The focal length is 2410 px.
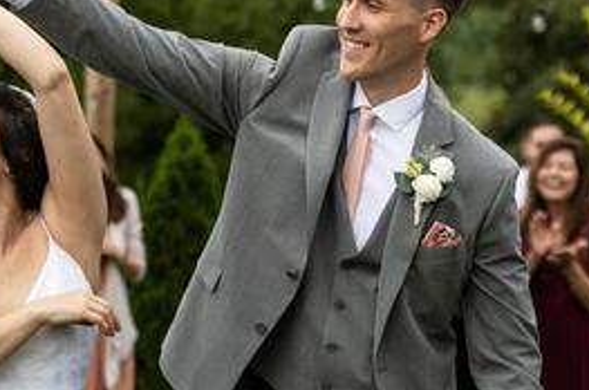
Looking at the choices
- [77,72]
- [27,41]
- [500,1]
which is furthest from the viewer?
[500,1]

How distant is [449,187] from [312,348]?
432 mm

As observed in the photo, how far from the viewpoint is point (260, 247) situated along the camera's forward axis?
4.96 metres

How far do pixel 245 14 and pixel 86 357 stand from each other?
1917cm

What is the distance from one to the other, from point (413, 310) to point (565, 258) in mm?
5406

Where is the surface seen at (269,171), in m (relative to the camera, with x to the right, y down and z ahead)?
(-0.05, -0.05, 4.99)

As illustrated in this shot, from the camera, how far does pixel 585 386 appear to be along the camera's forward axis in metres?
10.7

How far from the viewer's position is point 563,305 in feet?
34.7

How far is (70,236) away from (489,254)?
879mm

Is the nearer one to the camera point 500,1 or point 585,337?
point 585,337

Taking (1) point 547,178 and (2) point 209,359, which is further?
(1) point 547,178

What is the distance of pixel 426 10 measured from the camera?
4916mm

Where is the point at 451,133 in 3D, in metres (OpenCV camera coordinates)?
(0.33, -0.13, 5.02)

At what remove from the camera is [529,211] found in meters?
10.5

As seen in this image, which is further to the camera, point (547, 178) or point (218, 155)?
point (218, 155)

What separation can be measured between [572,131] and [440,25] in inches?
826

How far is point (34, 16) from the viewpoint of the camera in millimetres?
4764

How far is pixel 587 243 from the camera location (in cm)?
1046

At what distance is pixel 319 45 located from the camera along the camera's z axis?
200 inches

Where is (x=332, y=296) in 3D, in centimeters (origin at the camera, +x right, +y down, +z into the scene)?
(8, 21, 494)

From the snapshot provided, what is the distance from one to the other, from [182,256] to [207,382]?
8.99m

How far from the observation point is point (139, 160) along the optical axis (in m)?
25.5

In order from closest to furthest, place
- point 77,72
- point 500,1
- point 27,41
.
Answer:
point 27,41 → point 77,72 → point 500,1
